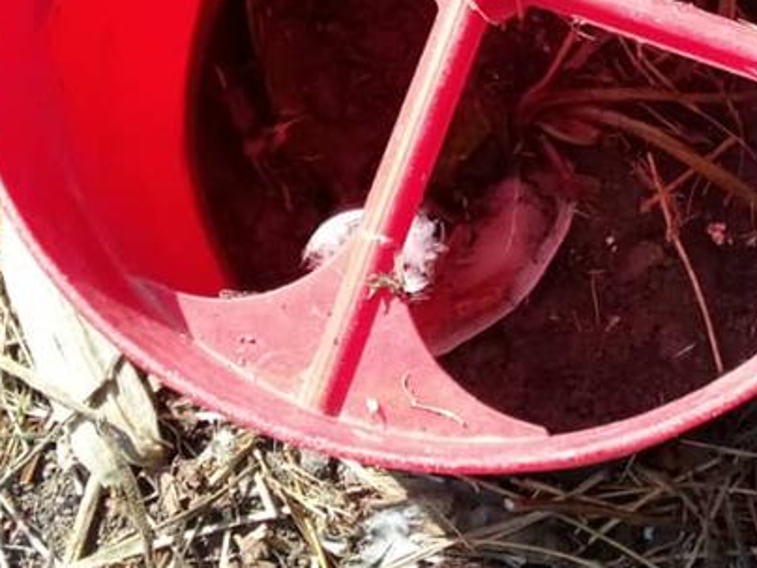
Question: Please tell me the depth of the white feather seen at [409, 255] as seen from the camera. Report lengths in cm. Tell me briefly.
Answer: It's 80.8 centimeters away.

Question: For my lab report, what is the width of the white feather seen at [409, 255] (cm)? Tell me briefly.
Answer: About 2.5 centimeters across.

